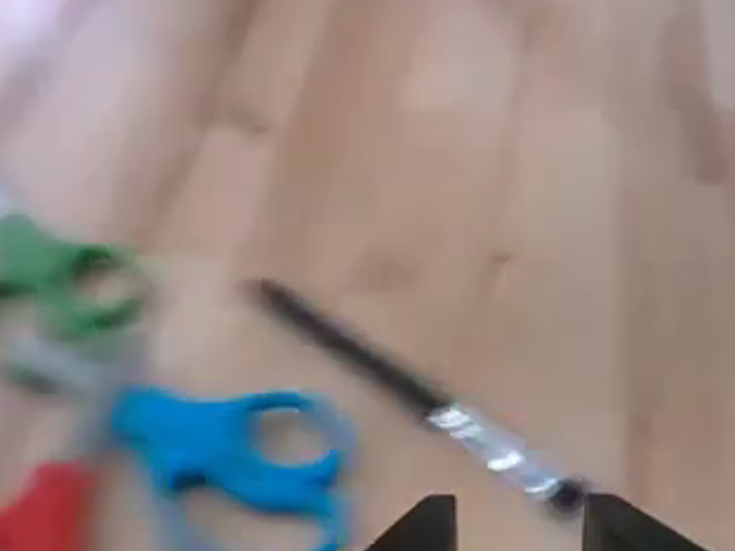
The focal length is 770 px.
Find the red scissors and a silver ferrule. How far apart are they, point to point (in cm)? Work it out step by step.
Red scissors: pixel (29, 535), depth ≈ 20.0 cm
Silver ferrule: pixel (493, 446), depth ≈ 22.5 cm
Gap across the image ≈ 12.5 cm
Depth gap = 22.5 − 20.0 = 2.5 cm
Distance = √(gap across the image² + depth gap²) = √(12.5² + 2.5²) = 12.7 cm
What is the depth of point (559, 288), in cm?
26.0
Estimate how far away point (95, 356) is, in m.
0.24
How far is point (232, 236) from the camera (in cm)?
27.6
